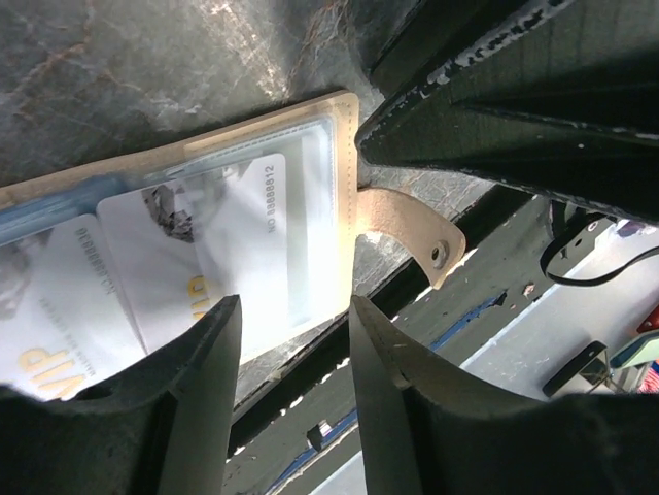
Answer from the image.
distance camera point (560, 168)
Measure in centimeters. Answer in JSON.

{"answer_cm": 10.9}

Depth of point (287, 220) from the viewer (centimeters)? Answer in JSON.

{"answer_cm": 15.4}

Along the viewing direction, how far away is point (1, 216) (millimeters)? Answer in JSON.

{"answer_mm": 104}

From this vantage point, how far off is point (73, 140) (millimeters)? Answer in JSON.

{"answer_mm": 106}

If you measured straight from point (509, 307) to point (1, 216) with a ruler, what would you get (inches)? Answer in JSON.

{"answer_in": 11.4}

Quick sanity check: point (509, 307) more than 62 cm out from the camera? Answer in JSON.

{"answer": false}

